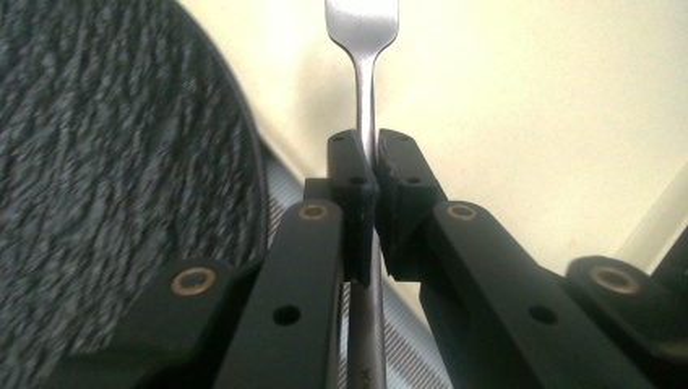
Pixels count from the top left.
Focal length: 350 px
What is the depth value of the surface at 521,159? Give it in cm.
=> 16.9 centimeters
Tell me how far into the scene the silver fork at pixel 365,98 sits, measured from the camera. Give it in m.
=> 0.124 meters
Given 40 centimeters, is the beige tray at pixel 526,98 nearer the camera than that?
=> yes
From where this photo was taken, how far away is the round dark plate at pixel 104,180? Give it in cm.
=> 12.0 centimeters
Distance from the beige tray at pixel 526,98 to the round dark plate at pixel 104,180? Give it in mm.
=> 187 millimeters
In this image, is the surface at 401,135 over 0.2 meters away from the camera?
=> no
